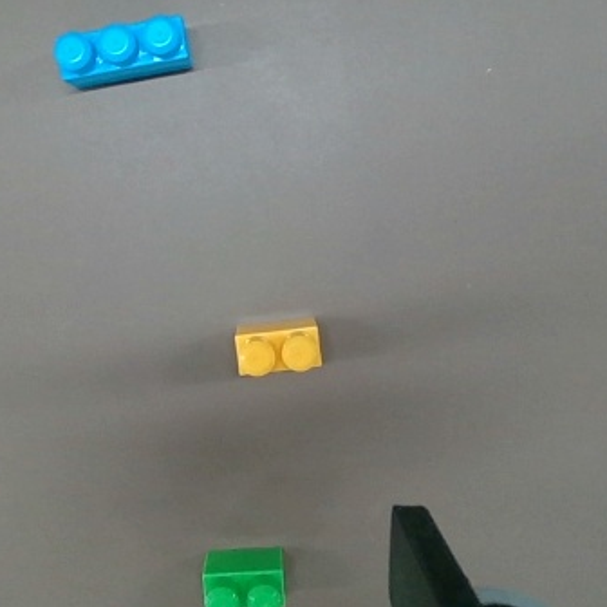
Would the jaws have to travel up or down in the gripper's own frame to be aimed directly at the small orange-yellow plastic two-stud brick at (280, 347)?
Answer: Shift down.
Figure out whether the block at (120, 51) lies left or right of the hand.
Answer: For the block at (120, 51), it's left.
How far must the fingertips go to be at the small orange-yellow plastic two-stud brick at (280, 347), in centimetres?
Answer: 35.9 centimetres from the fingertips.
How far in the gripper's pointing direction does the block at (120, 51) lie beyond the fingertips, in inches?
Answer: I'd say 13.8 inches.
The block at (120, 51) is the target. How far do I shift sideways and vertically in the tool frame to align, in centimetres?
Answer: Move 7.0 centimetres left and 17.9 centimetres up.
